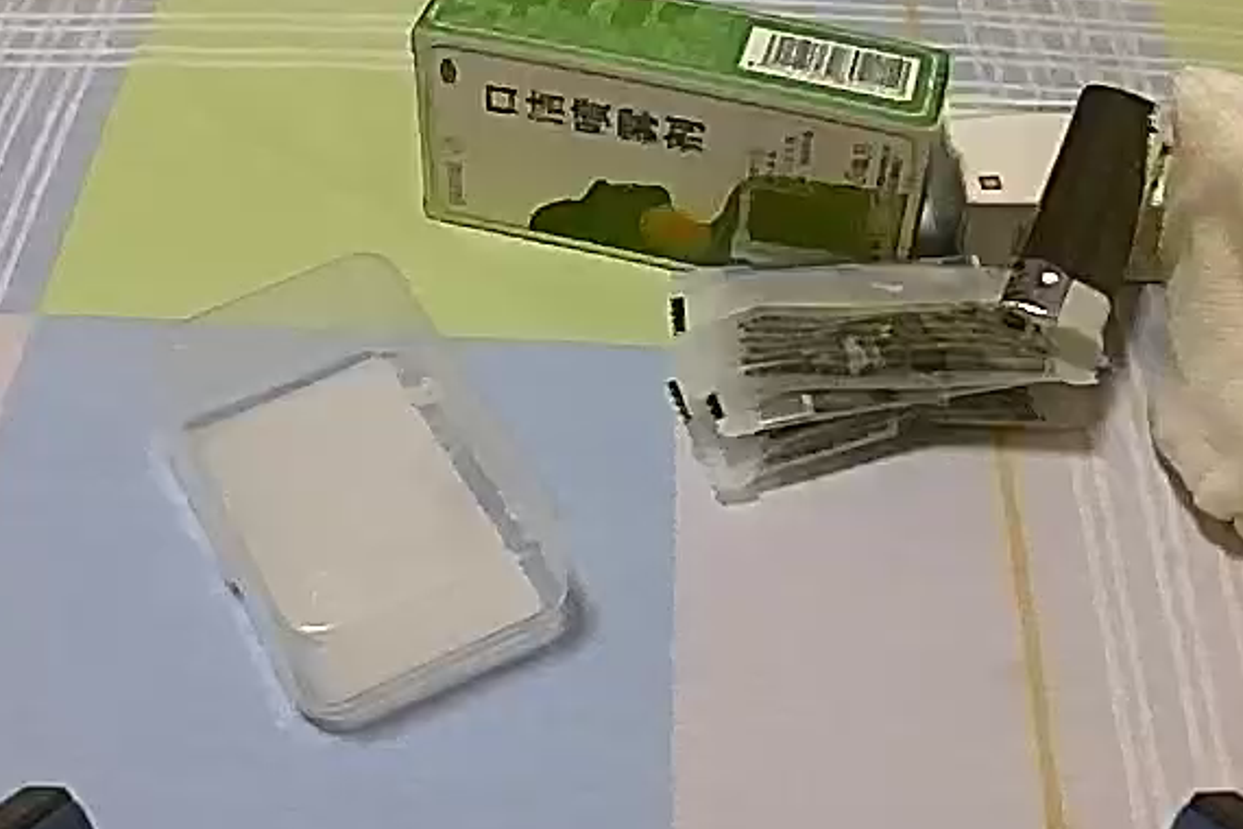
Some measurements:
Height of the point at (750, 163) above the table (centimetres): 3.3
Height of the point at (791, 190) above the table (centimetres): 2.8
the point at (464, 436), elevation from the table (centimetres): 0.0
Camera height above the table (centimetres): 26.6
